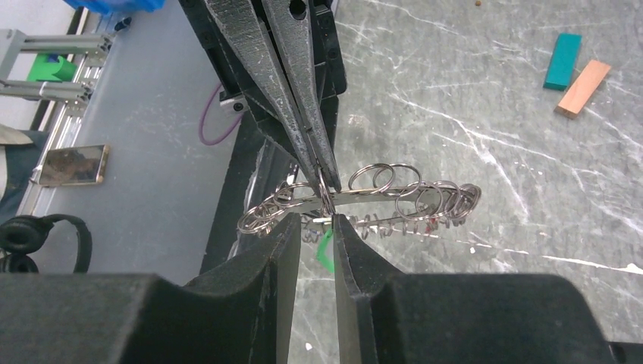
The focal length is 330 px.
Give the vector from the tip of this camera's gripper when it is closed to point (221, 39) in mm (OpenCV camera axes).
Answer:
(-48, -91, 17)

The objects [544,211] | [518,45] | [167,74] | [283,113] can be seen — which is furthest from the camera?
[167,74]

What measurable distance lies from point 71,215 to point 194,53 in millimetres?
377

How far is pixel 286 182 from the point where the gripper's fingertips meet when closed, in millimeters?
357

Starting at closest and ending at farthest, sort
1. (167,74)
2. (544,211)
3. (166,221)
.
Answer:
1. (544,211)
2. (166,221)
3. (167,74)

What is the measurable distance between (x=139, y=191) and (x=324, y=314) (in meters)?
0.391

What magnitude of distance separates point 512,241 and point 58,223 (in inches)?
29.98

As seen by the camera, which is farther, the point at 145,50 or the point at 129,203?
the point at 145,50

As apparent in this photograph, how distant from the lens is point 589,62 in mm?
411

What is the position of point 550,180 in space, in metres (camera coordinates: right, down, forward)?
(0.274, 0.000, 0.401)

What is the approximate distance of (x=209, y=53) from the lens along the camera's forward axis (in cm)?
17.7

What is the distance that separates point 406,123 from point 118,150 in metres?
0.534

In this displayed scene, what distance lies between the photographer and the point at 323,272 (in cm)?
45.0

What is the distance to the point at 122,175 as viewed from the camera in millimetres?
602

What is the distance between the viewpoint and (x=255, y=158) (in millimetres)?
525

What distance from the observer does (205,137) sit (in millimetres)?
568

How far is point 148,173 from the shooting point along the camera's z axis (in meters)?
0.584

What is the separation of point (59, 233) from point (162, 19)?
0.469 meters

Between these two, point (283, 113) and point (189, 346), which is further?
point (283, 113)

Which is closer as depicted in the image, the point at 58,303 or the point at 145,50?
the point at 58,303

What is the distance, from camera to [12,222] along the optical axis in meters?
0.567

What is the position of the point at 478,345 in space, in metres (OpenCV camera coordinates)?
(0.013, 0.015, 0.029)

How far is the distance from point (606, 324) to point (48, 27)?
1.209 meters

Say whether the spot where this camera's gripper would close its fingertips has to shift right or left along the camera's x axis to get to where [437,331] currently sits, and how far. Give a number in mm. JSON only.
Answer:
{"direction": "right", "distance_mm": 16}

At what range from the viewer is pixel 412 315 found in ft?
0.101

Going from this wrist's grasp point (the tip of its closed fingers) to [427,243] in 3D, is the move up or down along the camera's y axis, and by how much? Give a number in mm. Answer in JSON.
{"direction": "down", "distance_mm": 63}

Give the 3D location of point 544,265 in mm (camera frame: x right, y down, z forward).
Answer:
(253, 98, 379)
